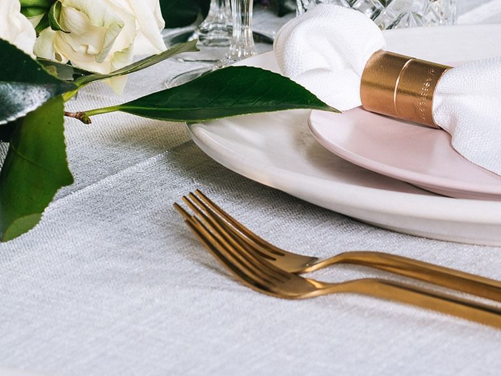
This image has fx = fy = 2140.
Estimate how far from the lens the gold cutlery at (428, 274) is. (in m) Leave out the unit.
0.841
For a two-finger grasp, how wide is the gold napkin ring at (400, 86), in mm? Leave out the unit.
34
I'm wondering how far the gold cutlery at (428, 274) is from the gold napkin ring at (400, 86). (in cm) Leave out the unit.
13.7
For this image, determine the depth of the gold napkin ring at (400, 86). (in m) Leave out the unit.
0.960
